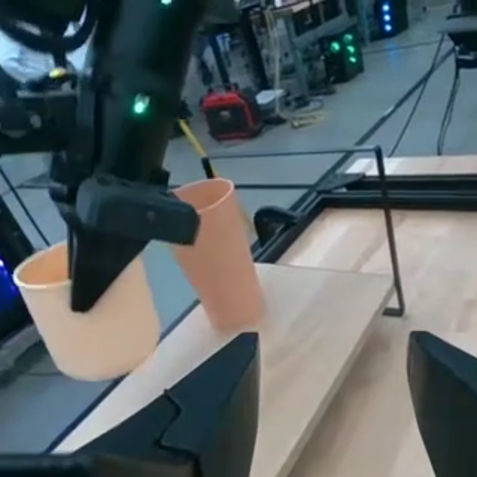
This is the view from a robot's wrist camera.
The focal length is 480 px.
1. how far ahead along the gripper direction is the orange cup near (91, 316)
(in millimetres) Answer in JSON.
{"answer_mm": 188}
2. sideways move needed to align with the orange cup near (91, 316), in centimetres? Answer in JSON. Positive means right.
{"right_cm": -14.1}
